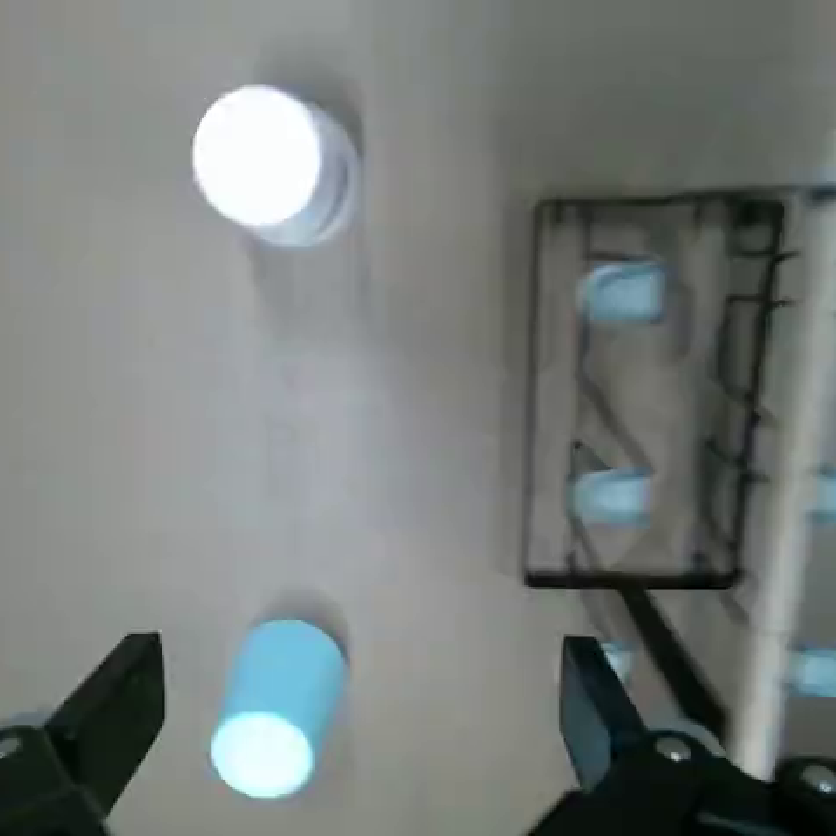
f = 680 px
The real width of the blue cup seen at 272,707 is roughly 0.06 m.
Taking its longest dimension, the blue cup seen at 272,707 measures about 0.10 m.
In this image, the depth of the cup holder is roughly 0.39 m.
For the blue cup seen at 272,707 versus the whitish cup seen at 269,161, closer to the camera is the whitish cup.
